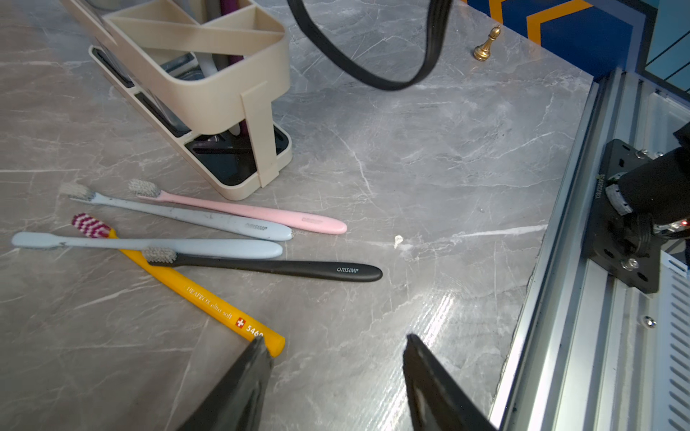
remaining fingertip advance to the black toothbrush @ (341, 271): 95 mm.
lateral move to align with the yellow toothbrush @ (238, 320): Left by 72 mm.
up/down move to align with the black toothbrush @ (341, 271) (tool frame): Down by 44 mm.
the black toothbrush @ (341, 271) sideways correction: Right by 3 mm.
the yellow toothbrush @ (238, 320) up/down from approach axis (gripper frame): Down by 57 mm.
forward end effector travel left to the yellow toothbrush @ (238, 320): 60 mm.
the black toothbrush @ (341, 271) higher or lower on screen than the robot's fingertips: Higher.
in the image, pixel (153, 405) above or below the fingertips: Below.
